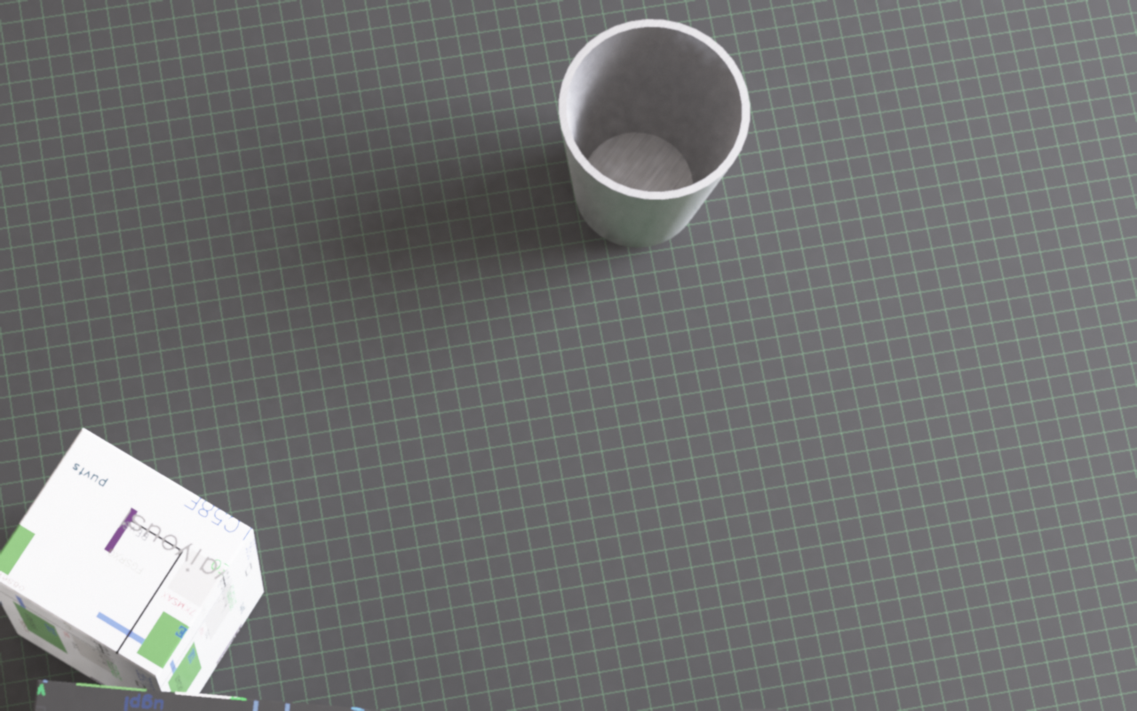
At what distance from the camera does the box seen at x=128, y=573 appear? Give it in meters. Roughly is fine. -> 1.2 m
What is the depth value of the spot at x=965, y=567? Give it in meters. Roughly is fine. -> 1.4 m
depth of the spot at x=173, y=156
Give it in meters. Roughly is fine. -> 1.4 m
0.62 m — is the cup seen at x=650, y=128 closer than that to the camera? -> no
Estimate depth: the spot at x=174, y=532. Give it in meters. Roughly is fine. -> 1.2 m
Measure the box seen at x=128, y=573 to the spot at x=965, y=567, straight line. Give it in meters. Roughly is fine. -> 0.4 m
